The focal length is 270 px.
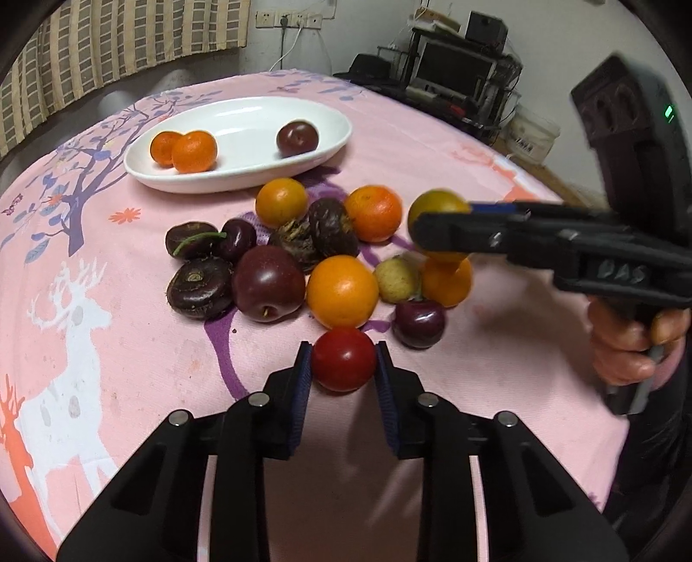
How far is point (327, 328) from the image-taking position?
0.466ft

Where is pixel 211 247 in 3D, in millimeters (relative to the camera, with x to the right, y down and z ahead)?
(-78, -23, 144)

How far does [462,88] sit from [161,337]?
5.084 ft

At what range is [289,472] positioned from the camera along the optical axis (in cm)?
9.4

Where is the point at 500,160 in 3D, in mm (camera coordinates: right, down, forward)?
(253, -199, 338)

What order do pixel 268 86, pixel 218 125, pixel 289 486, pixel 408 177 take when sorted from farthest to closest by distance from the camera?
pixel 268 86
pixel 218 125
pixel 408 177
pixel 289 486

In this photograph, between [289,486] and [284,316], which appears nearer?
[289,486]

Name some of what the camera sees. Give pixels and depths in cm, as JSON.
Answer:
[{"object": "plum", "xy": [297, 138], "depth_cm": 21.1}, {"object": "small red tomato", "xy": [343, 359], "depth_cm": 10.2}, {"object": "white oval plate", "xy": [242, 182], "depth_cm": 17.9}]

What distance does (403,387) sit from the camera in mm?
85

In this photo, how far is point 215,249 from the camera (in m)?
0.145

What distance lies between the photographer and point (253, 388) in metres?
0.116

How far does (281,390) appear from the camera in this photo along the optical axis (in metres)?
0.085

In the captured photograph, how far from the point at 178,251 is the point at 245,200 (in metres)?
0.078

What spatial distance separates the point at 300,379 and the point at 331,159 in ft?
0.753

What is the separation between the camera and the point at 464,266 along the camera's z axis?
0.455 ft

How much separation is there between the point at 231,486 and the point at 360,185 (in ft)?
0.778

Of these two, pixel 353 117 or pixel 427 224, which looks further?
pixel 353 117

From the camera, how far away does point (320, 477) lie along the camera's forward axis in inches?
3.71
